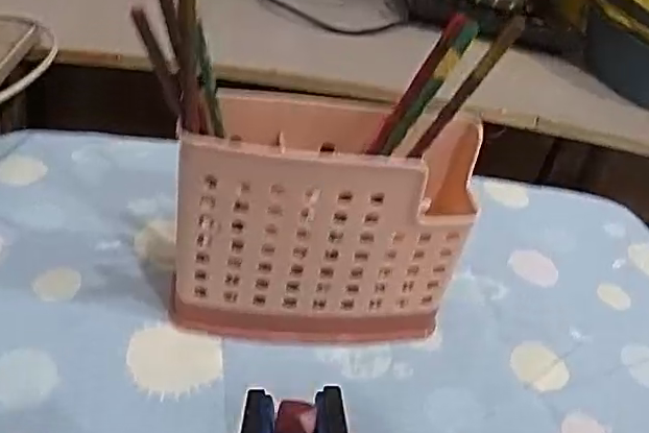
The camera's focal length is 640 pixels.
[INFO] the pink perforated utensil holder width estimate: 17.6cm
